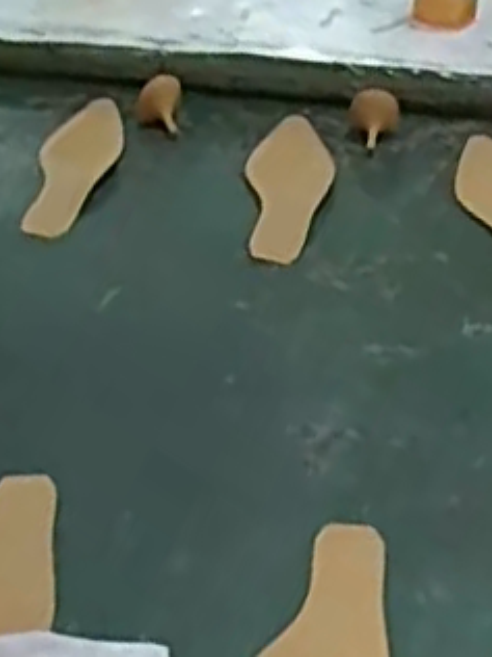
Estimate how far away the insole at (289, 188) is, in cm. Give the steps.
Edge pixels: (311, 123), (251, 256)
True span ≈ 13.4 cm
Span in the image = sqrt((311 - 251)^2 + (256 - 123)^2) = 146 px
Focal length ≈ 1220 px
Distance = focal length * true span / span in the image = 1220 * 13.4 / 146 = 112.0 cm
